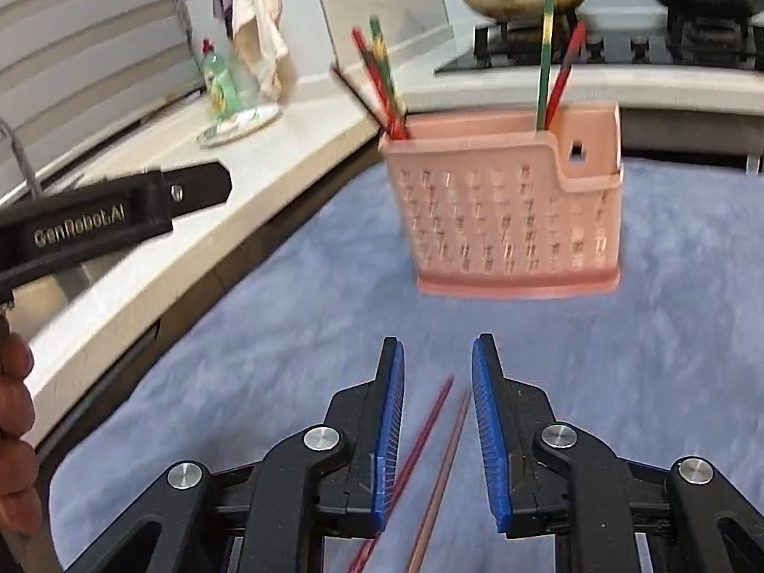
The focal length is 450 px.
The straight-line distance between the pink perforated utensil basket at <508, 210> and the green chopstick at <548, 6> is 6.4 in.
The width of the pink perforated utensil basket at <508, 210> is 7.0 in.
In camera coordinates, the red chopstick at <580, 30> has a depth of 12.3 in.
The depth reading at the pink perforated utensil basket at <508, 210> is 13.6 in.
